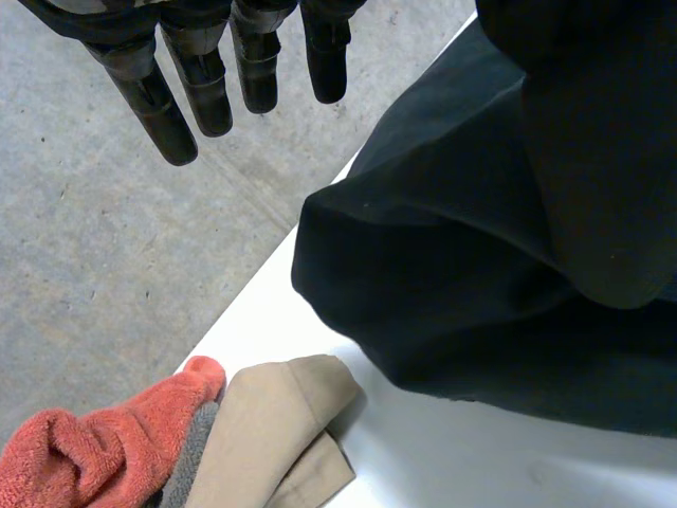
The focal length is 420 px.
Q: What's the distance from my viewpoint to the spot at (371, 400)?
A: Somewhere near 25.2 centimetres.
Q: closer one? the spot at (35, 332) / the spot at (209, 311)
A: I'd say the spot at (35, 332).
Q: Assess if the spot at (43, 354) is at a larger distance from the camera than the spot at (295, 463). Yes or no?
A: yes
Q: depth of the spot at (65, 384)
A: Roughly 53.4 centimetres.
Q: Please verify whether the lens is less than 14 centimetres from the spot at (325, 362). Yes or no?
A: no
